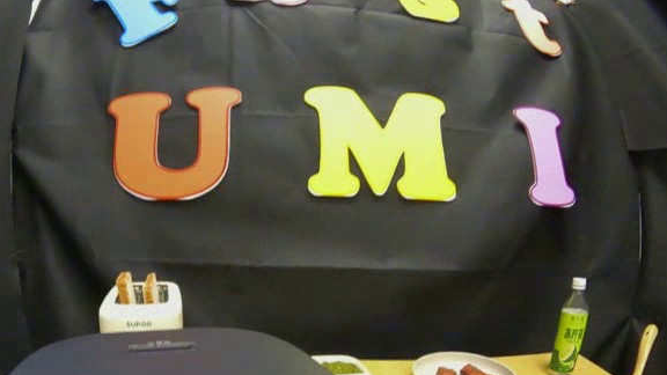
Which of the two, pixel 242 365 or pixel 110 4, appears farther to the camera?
pixel 110 4

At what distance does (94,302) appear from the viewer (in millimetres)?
639

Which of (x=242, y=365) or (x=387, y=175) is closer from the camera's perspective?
(x=242, y=365)

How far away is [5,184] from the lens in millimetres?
594

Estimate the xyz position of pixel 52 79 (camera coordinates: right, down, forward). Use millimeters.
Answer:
(-632, -355, 685)

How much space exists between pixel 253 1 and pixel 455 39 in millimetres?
505

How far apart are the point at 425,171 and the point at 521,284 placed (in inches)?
14.99

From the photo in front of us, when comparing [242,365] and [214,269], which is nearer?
[242,365]

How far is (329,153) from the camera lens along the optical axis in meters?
0.771

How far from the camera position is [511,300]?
0.789m

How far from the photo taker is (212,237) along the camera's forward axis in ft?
2.287

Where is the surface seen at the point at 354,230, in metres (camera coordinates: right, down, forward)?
(0.045, 0.098, 0.757)

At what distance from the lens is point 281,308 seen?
706 millimetres

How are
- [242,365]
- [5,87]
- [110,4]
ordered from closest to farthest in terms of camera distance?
[242,365] → [5,87] → [110,4]

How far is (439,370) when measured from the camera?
553 mm

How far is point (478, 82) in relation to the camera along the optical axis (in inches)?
33.56

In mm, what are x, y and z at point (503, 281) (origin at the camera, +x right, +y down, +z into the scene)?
(421, 218, 801)

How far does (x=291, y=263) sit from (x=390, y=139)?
0.368 meters

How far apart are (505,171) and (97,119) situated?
0.933 metres

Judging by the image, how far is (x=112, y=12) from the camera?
0.763 meters

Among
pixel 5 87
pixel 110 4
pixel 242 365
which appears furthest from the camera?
pixel 110 4

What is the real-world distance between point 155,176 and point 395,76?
1.929 ft

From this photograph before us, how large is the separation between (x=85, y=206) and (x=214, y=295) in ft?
1.176
